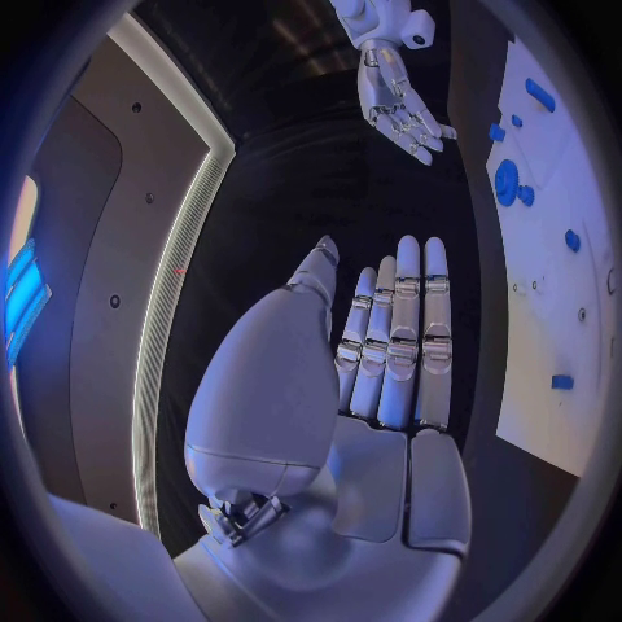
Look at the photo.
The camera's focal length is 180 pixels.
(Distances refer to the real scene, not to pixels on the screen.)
line length point (240, 179) to point (415, 232) ... 1.14 meters
closer: point (349, 143) or point (415, 232) ... point (415, 232)
point (292, 119) observed depth ... 1.01 meters
depth at point (240, 179) ... 1.05 meters
far object point (388, 144) vs point (154, 301) ... point (154, 301)
